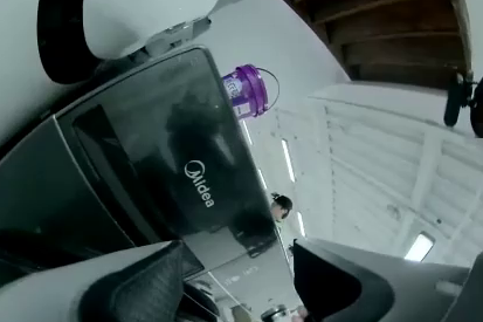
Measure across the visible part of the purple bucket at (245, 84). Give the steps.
Actual size ≈ 15.1 cm
Edge pixels: (237, 67), (256, 115)
Size in pixels = √((256 − 237)² + (115 − 67)²) = 52 px
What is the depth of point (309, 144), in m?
3.46
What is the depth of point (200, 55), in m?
0.12
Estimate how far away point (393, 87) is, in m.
1.19
